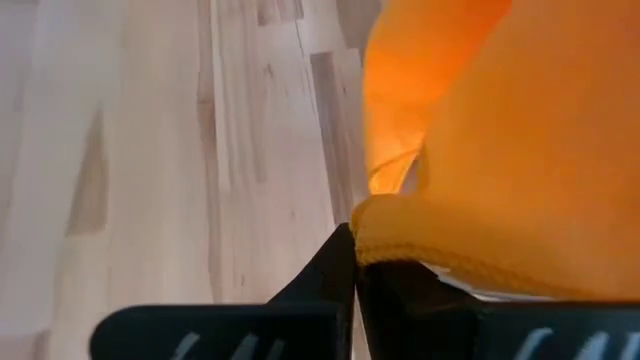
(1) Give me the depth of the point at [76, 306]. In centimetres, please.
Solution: 23.5 centimetres
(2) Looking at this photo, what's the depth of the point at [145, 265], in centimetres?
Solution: 24.1 centimetres
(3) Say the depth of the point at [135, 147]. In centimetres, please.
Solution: 26.8 centimetres
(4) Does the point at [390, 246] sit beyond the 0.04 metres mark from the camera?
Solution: yes
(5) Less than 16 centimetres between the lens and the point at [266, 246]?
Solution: no
